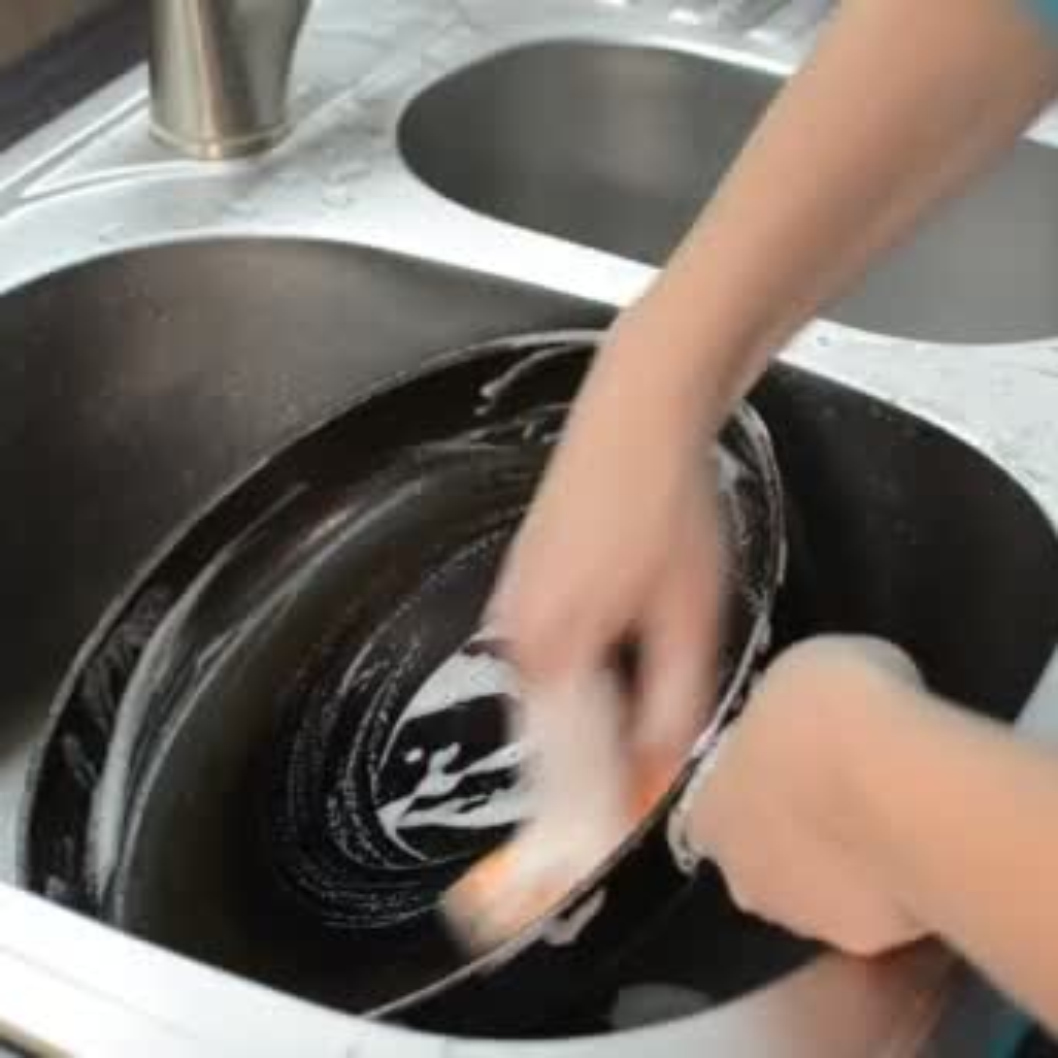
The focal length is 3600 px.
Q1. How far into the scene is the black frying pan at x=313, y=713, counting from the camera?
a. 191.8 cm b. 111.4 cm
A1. b.

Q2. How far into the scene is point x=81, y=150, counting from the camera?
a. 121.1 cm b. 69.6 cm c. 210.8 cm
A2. a.

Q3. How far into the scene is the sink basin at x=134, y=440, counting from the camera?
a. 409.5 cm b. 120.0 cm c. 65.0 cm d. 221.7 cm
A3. b.

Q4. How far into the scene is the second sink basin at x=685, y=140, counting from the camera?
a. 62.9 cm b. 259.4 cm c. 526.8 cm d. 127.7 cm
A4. d.

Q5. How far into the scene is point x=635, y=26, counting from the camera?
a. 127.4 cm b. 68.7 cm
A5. a.

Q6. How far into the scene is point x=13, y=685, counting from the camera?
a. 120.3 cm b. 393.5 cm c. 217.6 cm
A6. a.

